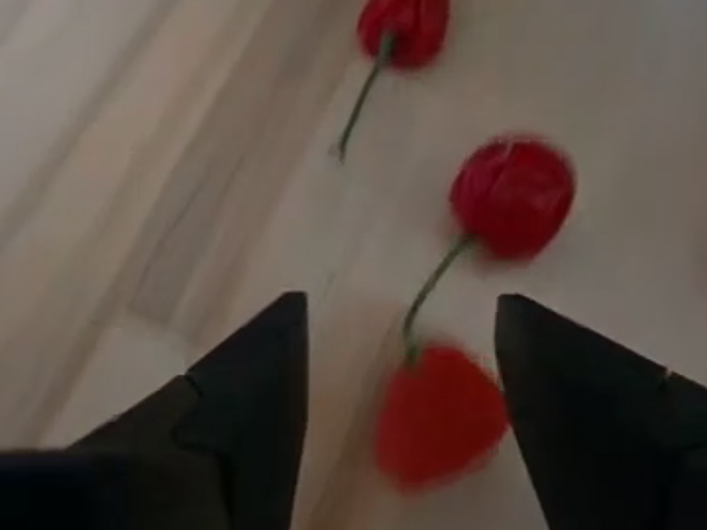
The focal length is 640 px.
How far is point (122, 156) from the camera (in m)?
0.149
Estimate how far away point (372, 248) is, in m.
0.144
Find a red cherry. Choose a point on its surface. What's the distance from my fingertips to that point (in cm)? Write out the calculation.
Where the fingertips would meet: at (405, 327), depth ≈ 11.0 cm
Red cherry: at (438, 417), depth ≈ 11.6 cm
Ahead = object depth - fingertip depth = 11.6 - 11.0 = 0.6 cm
Right of the fingertips ≈ 0.7 cm
Down from the fingertips ≈ 1.7 cm
Distance = √(ahead² + right² + down²) = √(0.6² + 0.7² + 1.7²) = 1.9 cm
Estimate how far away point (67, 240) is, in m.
0.142
